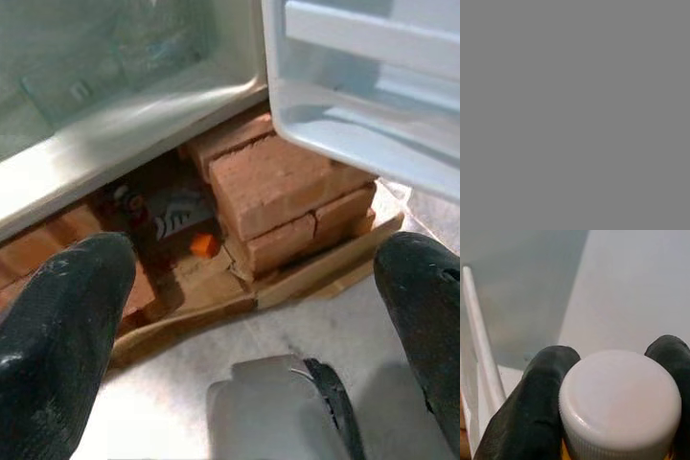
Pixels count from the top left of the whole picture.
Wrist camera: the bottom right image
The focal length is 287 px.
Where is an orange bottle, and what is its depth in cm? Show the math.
Pixel: (616, 453)
Edges: (564, 430), (675, 430)
Size in pixels = 675 - 564 = 111 px
True size ≈ 2.4 cm
Distance = focal length × true size / size in pixels = 287 × 2.4 / 111 = 6.2 cm
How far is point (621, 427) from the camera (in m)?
0.058
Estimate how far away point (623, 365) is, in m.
0.068
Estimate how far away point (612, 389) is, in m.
0.064
